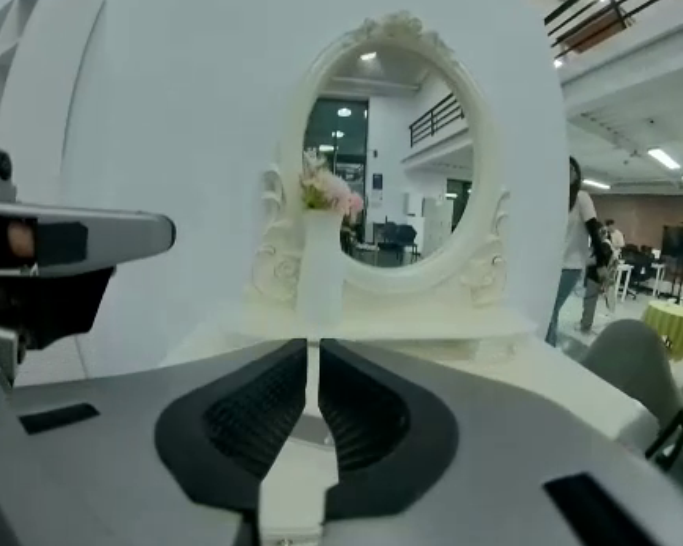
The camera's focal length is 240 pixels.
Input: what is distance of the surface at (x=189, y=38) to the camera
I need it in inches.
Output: 13 in
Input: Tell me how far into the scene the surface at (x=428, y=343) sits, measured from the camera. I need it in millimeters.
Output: 523 mm
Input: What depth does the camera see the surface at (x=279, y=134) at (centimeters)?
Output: 44 cm
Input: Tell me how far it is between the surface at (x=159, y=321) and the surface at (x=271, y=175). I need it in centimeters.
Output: 48 cm
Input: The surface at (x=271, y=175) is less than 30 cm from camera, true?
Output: No
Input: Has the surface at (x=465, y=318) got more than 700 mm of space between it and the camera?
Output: No
